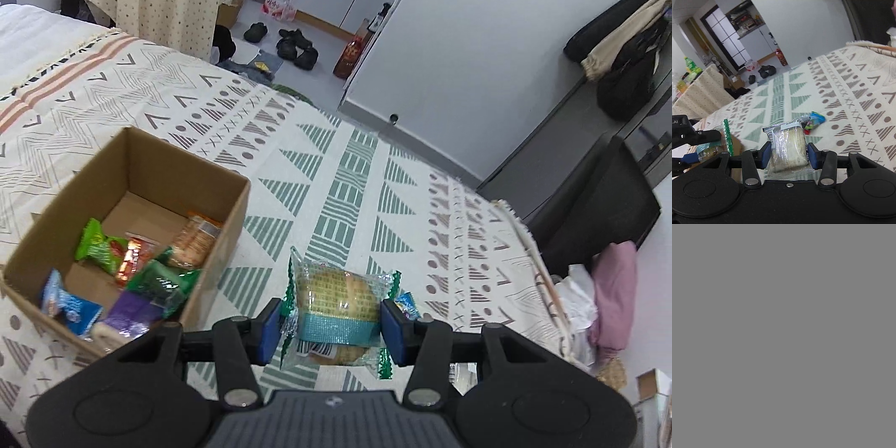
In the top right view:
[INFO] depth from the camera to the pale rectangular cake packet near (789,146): 12.7 cm.
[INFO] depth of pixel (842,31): 119.3 cm.
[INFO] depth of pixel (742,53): 293.9 cm.
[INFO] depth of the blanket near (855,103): 28.8 cm.
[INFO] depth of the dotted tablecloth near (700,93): 83.3 cm.
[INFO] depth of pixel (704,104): 87.8 cm.
